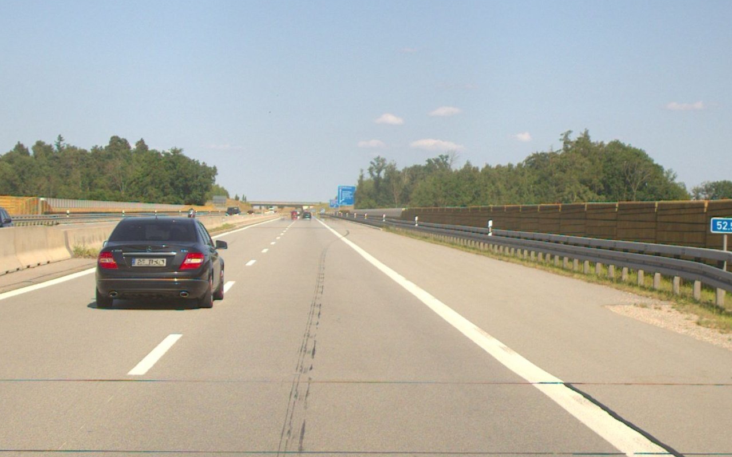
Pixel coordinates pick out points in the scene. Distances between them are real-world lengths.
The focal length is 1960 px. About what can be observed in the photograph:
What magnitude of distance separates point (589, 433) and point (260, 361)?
255 inches

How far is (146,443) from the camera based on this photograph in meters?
12.4

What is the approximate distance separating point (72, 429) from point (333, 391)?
3259 millimetres

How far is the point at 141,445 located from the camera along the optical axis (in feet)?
40.5

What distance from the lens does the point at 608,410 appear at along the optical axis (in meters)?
14.7

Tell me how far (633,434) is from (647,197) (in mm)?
39045

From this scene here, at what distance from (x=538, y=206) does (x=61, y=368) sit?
60587 millimetres

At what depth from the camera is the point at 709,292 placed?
34.8 m

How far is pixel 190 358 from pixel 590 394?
15.5 feet

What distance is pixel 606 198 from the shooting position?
5929 centimetres

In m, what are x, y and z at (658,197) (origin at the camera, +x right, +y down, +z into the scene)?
(7.46, -0.79, 50.11)

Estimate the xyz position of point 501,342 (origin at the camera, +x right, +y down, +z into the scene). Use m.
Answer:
(1.52, 1.28, 22.06)

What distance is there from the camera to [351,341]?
22121 millimetres

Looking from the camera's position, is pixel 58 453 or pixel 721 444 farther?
pixel 721 444

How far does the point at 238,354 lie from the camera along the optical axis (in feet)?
65.1

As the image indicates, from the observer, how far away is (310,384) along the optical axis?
54.6 ft

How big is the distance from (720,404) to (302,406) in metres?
3.25

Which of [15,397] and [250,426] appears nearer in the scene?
[250,426]

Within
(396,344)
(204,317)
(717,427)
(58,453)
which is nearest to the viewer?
(58,453)

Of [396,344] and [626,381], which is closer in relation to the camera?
[626,381]

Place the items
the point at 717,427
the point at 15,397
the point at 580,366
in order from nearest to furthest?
the point at 717,427, the point at 15,397, the point at 580,366

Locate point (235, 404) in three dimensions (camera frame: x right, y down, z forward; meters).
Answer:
(-0.99, 1.33, 14.91)

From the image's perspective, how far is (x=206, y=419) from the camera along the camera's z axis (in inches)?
543
